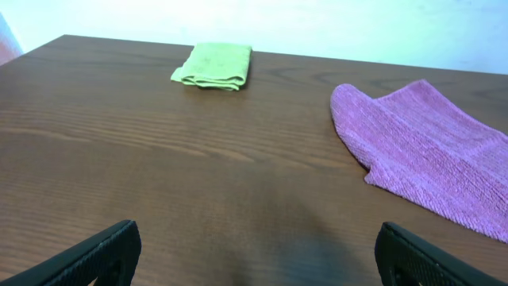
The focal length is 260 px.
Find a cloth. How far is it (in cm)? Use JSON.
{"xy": [216, 66], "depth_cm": 46.1}
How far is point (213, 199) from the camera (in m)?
0.28
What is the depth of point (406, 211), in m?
0.28
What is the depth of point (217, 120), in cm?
39.0
